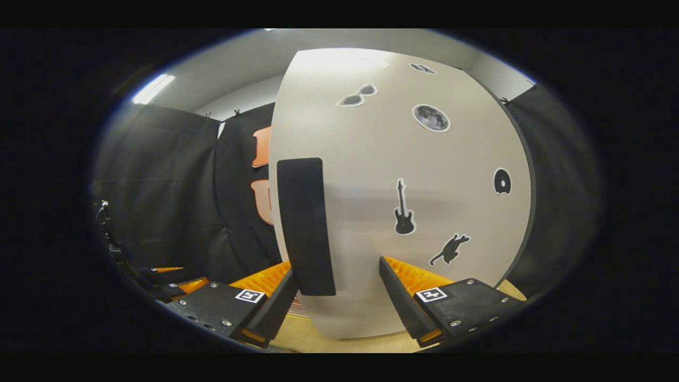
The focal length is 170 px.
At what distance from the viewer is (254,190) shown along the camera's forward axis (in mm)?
991

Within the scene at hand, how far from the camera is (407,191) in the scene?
0.142 metres

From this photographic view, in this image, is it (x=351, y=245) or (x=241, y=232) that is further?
(x=241, y=232)

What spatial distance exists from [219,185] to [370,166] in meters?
1.025

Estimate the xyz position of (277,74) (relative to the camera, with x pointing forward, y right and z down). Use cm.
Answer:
(164.4, -87.8, -192.3)

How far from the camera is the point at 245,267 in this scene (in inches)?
34.80

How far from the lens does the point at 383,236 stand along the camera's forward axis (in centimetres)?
14.2

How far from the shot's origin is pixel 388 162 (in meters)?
0.142

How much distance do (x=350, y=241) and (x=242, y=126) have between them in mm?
1331

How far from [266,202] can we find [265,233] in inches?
9.11

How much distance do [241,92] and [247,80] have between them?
0.237 m

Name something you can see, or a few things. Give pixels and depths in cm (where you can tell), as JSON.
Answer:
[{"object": "door", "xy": [413, 185], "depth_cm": 14.2}, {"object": "guitar", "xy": [403, 208], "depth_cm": 14.2}, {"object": "cat", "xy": [450, 249]}, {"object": "moon", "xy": [431, 117]}, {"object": "tall black handle", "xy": [306, 225]}]

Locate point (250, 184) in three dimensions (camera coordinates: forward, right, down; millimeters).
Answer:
(990, -587, -77)

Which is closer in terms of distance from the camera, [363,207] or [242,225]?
[363,207]

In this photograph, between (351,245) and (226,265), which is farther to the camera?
(226,265)

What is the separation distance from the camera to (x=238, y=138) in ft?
3.344

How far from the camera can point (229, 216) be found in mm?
846

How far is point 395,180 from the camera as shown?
14.2 cm
